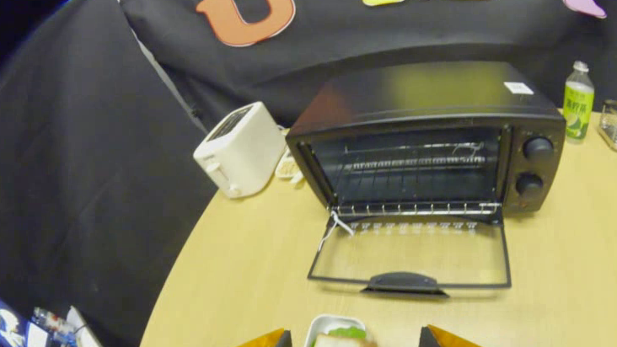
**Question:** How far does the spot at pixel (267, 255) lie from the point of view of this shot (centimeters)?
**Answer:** Around 44.6 cm

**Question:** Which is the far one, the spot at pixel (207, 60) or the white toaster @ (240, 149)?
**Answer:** The spot at pixel (207, 60)

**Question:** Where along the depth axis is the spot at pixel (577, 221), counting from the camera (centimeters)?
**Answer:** Around 24.2 cm

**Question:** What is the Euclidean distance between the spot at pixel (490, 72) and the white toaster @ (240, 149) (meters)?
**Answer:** Around 0.475 m

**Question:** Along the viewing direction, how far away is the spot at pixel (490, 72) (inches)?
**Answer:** Around 12.5 in

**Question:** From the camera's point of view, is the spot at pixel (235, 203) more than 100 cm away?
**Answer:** No

